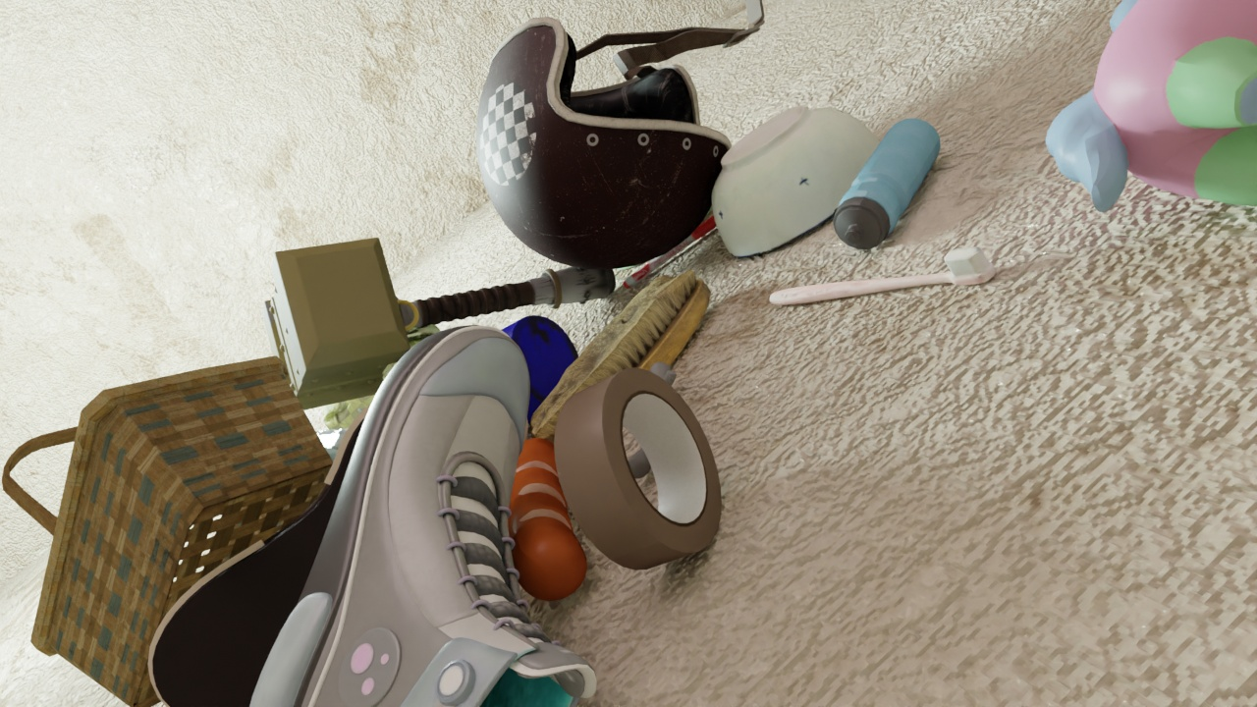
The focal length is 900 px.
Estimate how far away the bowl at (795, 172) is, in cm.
75.3
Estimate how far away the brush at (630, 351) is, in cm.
66.5
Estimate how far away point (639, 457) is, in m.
0.553
